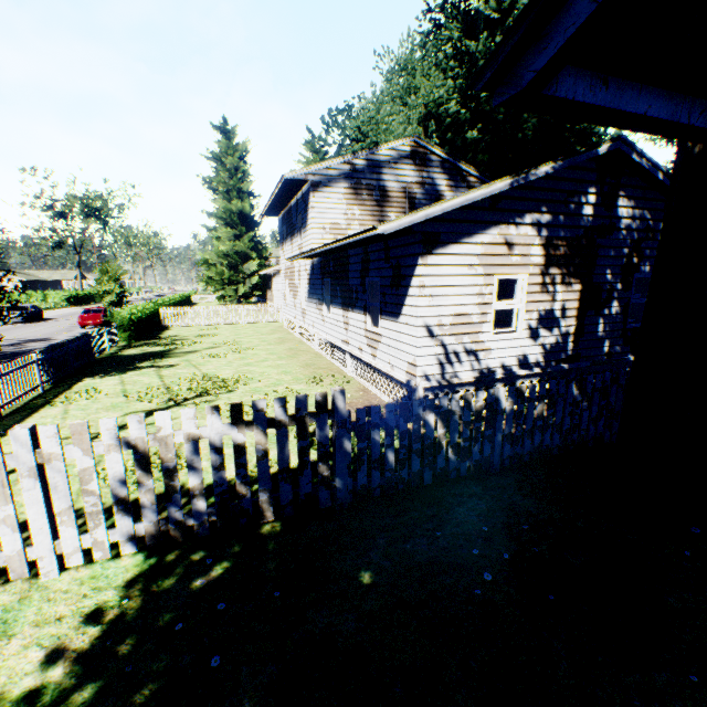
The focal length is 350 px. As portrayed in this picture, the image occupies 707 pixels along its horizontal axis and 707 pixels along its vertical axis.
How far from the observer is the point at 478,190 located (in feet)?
24.1

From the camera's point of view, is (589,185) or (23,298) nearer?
(589,185)

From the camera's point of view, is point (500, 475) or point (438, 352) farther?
point (438, 352)

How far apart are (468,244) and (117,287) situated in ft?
93.4

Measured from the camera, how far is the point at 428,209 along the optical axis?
23.1ft

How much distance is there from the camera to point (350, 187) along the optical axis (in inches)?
666

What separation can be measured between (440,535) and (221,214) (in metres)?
43.6

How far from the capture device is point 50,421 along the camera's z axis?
930cm

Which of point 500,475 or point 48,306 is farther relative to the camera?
point 48,306

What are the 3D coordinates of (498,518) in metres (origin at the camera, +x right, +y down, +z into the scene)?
(2.18, 2.48, 5.30)

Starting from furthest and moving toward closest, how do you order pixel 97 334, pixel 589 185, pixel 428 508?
pixel 97 334
pixel 589 185
pixel 428 508

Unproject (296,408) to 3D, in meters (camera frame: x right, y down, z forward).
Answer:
(-0.80, 0.77, 5.00)

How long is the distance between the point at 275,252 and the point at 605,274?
68720 mm

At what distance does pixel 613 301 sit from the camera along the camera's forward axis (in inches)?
401

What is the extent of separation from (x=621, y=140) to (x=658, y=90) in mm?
8998

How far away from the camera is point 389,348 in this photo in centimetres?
966

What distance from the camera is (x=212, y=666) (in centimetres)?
331

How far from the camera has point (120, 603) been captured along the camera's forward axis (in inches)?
157

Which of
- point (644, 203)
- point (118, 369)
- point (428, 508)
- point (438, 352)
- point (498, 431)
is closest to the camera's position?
point (428, 508)

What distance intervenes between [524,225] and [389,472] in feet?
22.4

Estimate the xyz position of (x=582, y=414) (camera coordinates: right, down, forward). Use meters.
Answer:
(4.60, 1.23, 7.10)

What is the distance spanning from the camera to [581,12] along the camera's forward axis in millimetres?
1299

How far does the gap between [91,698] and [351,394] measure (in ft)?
27.9
